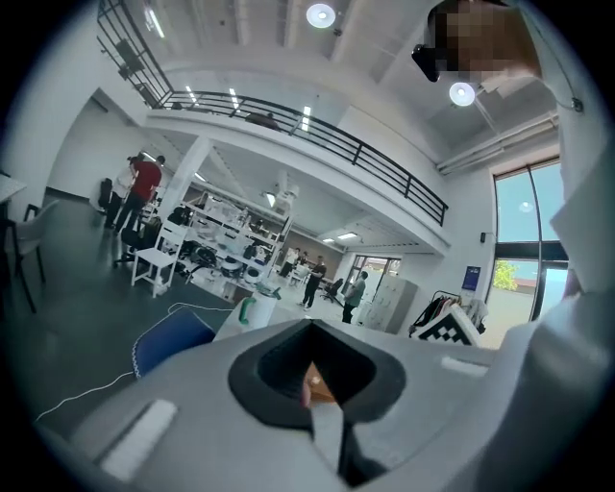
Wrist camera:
farther item, the surface at (x=318, y=246) vs the surface at (x=228, y=232): The surface at (x=318, y=246)
estimated depth of the surface at (x=421, y=239): 2.49 meters
the surface at (x=339, y=175) z-depth: 2.18 meters
distance between the surface at (x=203, y=224) and the surface at (x=421, y=239): 3.97 meters
straight-line distance the surface at (x=324, y=211) to the surface at (x=228, y=232): 2.82 meters
the surface at (x=324, y=211) distance to camera: 4.13 meters
camera range to the surface at (x=203, y=224): 2.03 meters
the surface at (x=332, y=280) depth estimate: 6.11 meters
